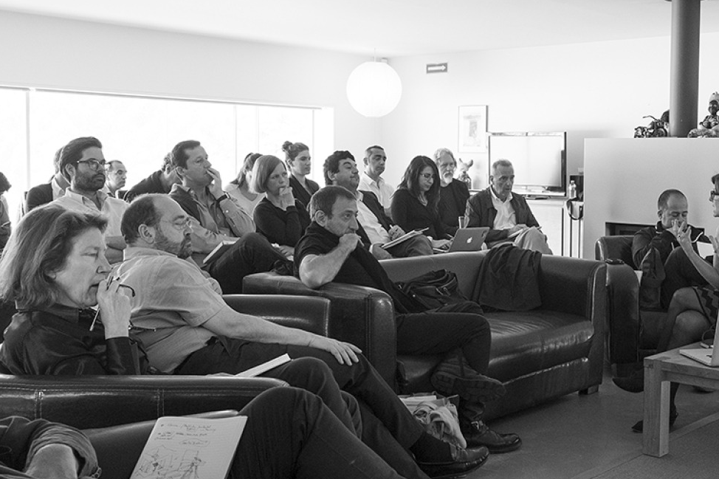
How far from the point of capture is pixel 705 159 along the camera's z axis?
24.4 ft

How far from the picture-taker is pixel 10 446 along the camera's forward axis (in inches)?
77.2

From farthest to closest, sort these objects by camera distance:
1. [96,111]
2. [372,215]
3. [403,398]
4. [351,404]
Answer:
[96,111] > [372,215] > [403,398] > [351,404]

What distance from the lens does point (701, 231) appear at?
7366 mm

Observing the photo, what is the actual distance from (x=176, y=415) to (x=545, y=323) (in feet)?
8.52

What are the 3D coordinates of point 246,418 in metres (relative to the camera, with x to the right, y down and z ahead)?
(-0.25, 0.40, 2.17)

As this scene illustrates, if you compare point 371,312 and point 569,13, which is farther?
point 569,13

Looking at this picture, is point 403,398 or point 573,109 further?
point 573,109

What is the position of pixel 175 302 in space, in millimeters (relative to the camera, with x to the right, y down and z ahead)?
(-600, 205, 3205)

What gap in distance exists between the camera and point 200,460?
212cm

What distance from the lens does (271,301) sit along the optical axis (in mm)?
3862

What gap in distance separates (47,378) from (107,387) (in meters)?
0.16

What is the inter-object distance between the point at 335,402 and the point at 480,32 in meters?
7.70

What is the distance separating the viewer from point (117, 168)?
766 centimetres

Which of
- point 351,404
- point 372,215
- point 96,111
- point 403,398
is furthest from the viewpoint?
point 96,111

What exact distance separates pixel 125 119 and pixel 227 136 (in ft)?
4.25

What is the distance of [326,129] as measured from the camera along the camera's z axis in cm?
1199

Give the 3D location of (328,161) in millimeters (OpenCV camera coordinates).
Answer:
(-194, -510, 6211)

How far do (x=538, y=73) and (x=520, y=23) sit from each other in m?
1.89

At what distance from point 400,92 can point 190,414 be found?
7475 millimetres

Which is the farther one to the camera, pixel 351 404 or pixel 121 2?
pixel 121 2

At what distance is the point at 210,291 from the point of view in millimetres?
3316

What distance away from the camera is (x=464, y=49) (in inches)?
451
